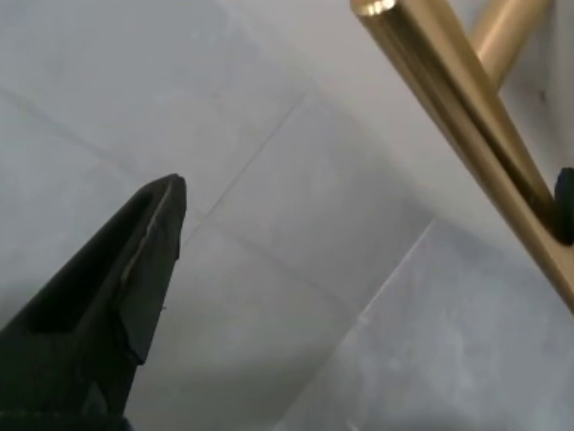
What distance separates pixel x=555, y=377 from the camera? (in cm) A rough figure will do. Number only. 64
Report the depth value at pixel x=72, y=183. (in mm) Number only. 541
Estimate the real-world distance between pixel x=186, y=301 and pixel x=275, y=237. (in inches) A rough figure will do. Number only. 6
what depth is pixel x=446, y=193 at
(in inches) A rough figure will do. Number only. 25
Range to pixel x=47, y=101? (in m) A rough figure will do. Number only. 0.49
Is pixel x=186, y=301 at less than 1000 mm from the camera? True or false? true
